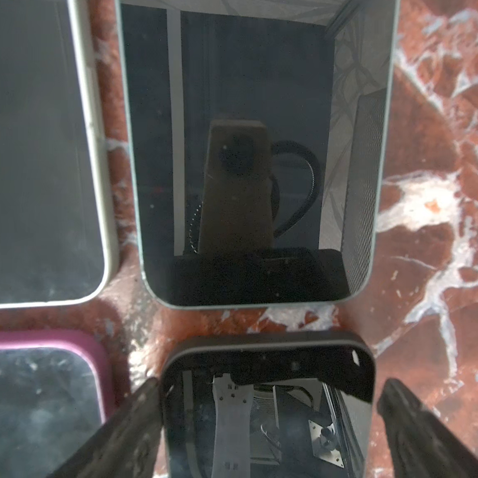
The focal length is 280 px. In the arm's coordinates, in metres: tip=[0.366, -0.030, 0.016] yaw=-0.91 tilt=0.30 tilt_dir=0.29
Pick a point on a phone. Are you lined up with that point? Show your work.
Phone: pixel (267, 401)
Where the gripper would land: (266, 391)
Gap right in the picture ≈ 0.001 m
Gap up in the picture ≈ -0.004 m
Picture right, in the arm's axes = (cos(yaw), sin(yaw)) = (cos(-0.91), sin(-0.91)) = (0.614, -0.790)
Picture up, in the arm's axes = (-sin(yaw), cos(yaw)) = (0.790, 0.614)
Move = gap right × picture right + gap up × picture up = 0.001 × (0.614, -0.790) + (-0.004) × (0.790, 0.614) = (-0.003, -0.003) m
New position = tip + move = (0.366, -0.030) + (-0.003, -0.003) = (0.363, -0.033) m
Distance to move = √((-0.003)² + (-0.003)²) = 0.004 m
Lined up (within 0.02 m)? 0.004 < 0.02, so yes
